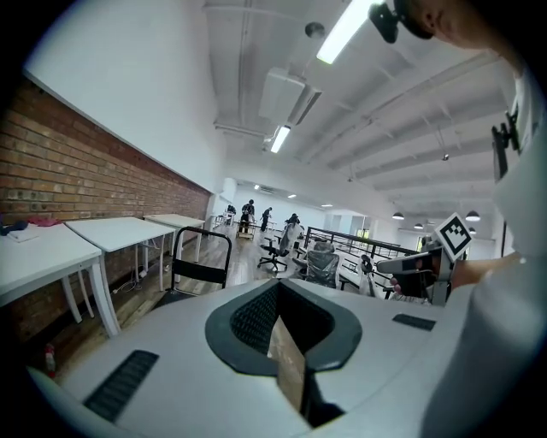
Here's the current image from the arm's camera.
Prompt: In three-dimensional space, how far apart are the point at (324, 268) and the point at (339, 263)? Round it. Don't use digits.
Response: twenty-eight centimetres

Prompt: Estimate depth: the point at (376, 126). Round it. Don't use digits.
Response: two hundred ten centimetres

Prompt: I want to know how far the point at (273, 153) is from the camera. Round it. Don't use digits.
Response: four hundred thirty-two centimetres

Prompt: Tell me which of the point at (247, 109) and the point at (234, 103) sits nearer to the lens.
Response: the point at (234, 103)

